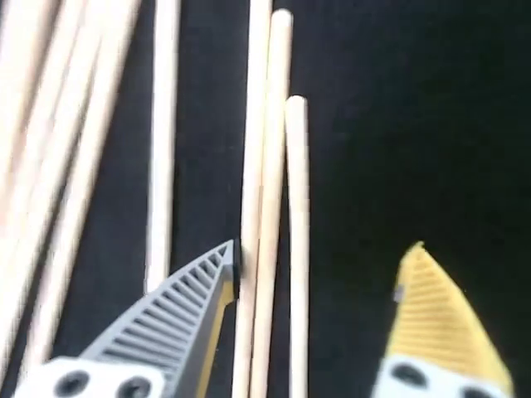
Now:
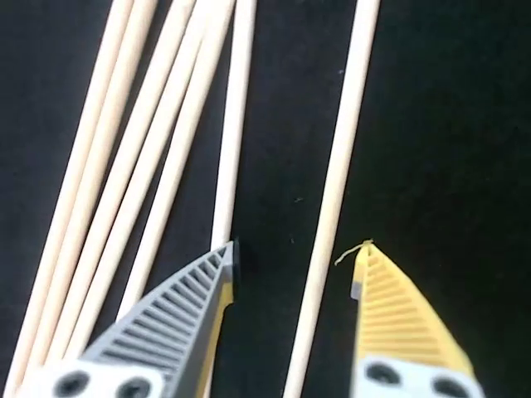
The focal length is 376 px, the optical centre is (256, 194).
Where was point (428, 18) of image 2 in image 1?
out of view
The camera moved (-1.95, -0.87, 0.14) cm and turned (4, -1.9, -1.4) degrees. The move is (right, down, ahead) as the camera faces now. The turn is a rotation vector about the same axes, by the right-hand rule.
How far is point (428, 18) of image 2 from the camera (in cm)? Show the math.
Match in image 1: out of view, so can't triangulate
Depth ≈ 12.2 cm
